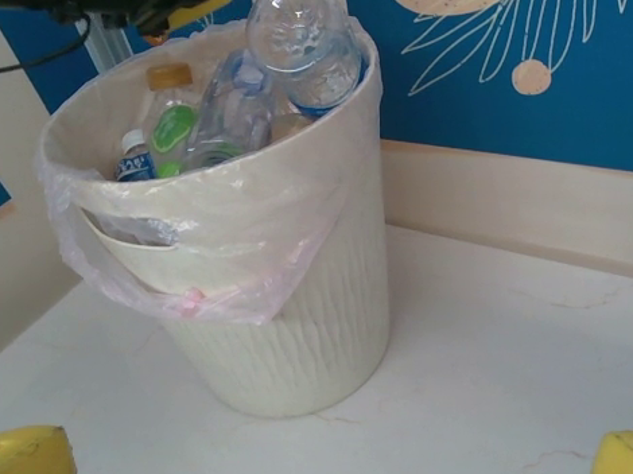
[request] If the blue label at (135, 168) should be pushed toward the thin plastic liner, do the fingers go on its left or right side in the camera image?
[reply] left
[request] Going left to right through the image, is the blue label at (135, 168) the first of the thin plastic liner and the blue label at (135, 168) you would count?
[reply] yes
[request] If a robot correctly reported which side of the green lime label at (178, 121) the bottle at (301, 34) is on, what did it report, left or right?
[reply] right
